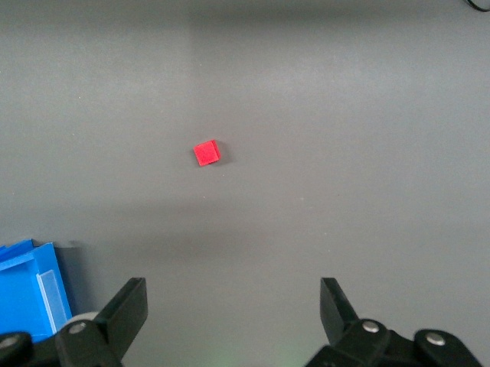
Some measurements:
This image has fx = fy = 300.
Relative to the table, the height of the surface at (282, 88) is 0 millimetres.
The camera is 557 millimetres above the table.
